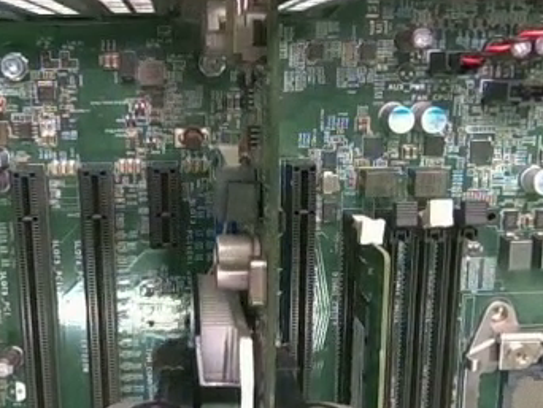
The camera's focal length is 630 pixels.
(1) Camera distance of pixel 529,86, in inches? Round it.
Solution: 7
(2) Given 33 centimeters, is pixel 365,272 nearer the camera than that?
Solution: yes
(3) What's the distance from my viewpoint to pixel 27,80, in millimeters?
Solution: 177
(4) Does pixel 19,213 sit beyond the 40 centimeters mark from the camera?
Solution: no
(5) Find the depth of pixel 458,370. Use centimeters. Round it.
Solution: 22
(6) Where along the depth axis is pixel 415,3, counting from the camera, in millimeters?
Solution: 190
